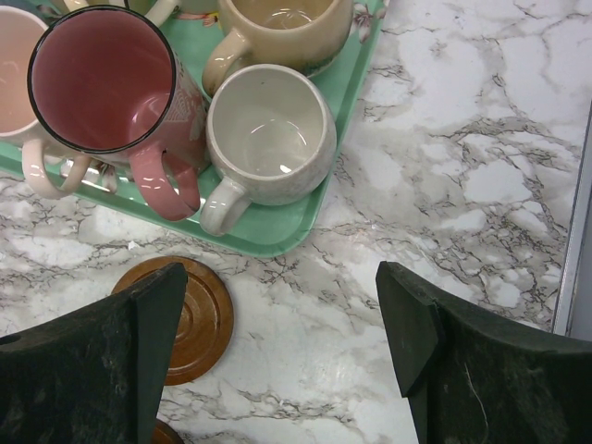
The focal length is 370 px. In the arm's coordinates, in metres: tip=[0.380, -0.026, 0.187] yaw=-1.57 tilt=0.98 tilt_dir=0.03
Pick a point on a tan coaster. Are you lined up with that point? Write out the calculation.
Tan coaster: at (204, 332)
Spot straight below the gripper: (293, 263)
Error right in the image: about -0.076 m
Error up in the image: about -0.057 m
Image right, in the arm's axes = (cos(yaw), sin(yaw)) = (cos(-1.57), sin(-1.57)) = (0.001, -1.000)
Image up, in the arm's axes = (-sin(yaw), cos(yaw)) = (1.000, 0.001)
Move = error right * image right + error up * image up = -0.076 * (0.001, -1.000) + (-0.057) * (1.000, 0.001) = (-0.057, 0.076) m
Goal = tip + move = (0.380, -0.026) + (-0.057, 0.076) = (0.323, 0.050) m
Length of the move = sqrt((-0.057)^2 + 0.076^2) = 0.095 m
Lined up (within 0.02 m)? 0.095 >= 0.02, so no
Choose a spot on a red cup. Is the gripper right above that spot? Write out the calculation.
Red cup: at (114, 94)
Spot straight below the gripper: (293, 263)
Error right in the image: about -0.131 m
Error up in the image: about 0.126 m
Image right, in the arm's axes = (cos(yaw), sin(yaw)) = (cos(-1.57), sin(-1.57)) = (0.001, -1.000)
Image up, in the arm's axes = (-sin(yaw), cos(yaw)) = (1.000, 0.001)
Move = error right * image right + error up * image up = -0.131 * (0.001, -1.000) + 0.126 * (1.000, 0.001) = (0.126, 0.131) m
Goal = tip + move = (0.380, -0.026) + (0.126, 0.131) = (0.506, 0.105) m
Length of the move = sqrt(0.126^2 + 0.131^2) = 0.182 m
Lined up (within 0.02 m)? 0.182 >= 0.02, so no
